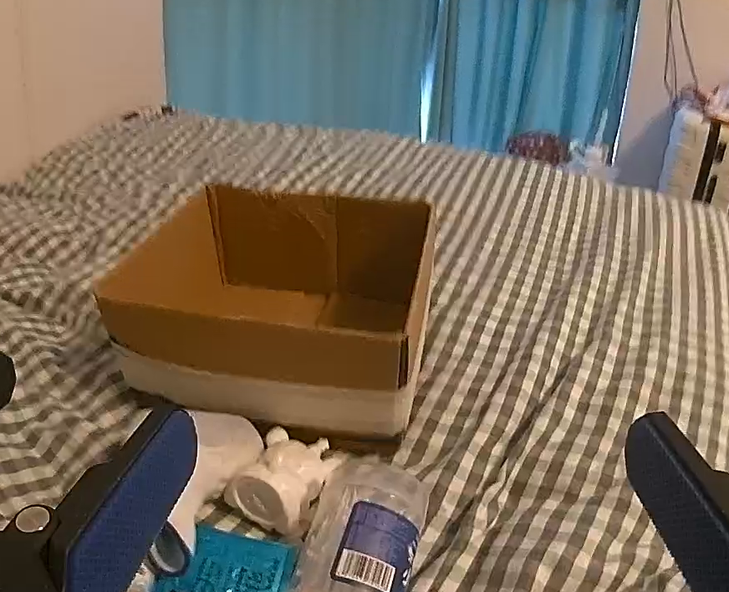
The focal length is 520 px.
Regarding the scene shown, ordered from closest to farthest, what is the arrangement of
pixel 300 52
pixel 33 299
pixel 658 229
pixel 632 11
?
pixel 33 299 → pixel 658 229 → pixel 300 52 → pixel 632 11

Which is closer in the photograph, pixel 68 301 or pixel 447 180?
pixel 68 301

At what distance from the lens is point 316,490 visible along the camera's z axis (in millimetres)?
288

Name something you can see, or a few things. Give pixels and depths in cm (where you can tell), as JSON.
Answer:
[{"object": "clear plastic bottle", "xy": [364, 546]}, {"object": "checked bed", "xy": [624, 370], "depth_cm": 35.8}, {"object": "white figurine", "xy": [284, 473], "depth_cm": 27.5}]

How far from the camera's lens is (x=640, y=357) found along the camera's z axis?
1.193 feet

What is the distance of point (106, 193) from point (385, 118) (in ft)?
4.930

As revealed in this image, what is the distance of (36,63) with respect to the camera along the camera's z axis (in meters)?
0.628

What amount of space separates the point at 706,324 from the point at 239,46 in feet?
3.772

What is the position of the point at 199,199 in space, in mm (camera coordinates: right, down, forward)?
(-145, -82, 429)

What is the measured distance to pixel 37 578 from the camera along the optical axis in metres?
0.056

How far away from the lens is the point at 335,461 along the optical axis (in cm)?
31.8

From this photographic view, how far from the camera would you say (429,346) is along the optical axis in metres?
0.423

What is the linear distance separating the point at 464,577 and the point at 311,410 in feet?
0.450

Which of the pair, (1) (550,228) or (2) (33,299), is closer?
(2) (33,299)

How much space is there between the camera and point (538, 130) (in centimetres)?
215.5

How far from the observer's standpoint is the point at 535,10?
1878 millimetres

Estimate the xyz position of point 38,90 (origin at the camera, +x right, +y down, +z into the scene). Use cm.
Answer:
(-52.5, -30.9, 65.1)

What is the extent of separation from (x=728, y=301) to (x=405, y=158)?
17.81 inches
